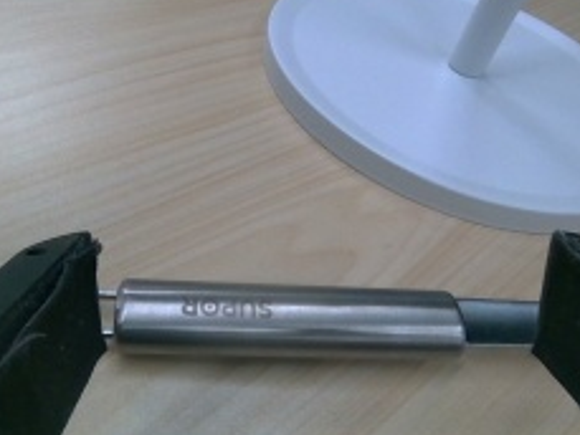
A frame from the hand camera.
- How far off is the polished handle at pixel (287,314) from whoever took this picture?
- The polished handle at pixel (287,314) sits about 6.1 in away.
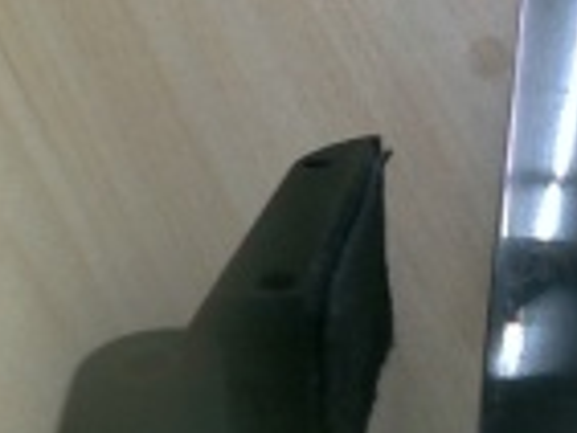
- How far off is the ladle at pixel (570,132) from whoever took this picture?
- The ladle at pixel (570,132) sits about 4.4 in away.
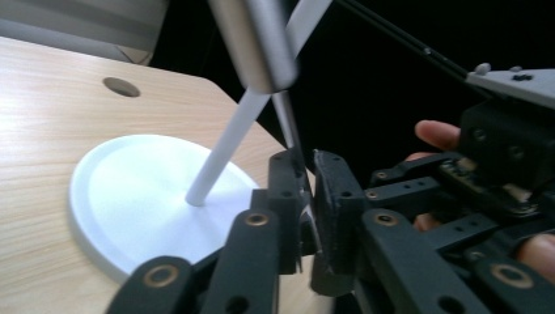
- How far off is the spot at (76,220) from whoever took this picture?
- The spot at (76,220) sits about 8.1 in away.
